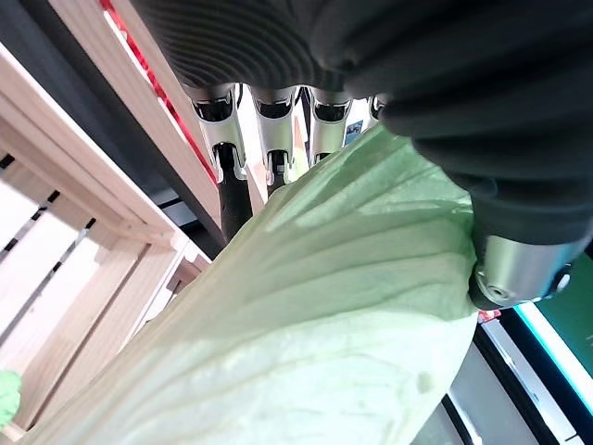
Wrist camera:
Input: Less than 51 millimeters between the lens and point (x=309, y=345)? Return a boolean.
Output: false
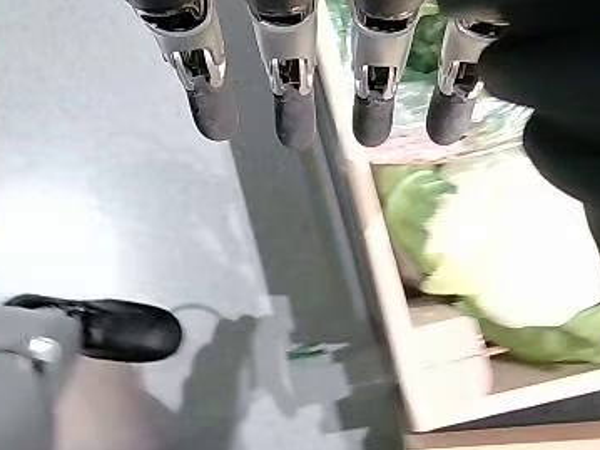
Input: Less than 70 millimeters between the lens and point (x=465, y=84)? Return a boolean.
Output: false
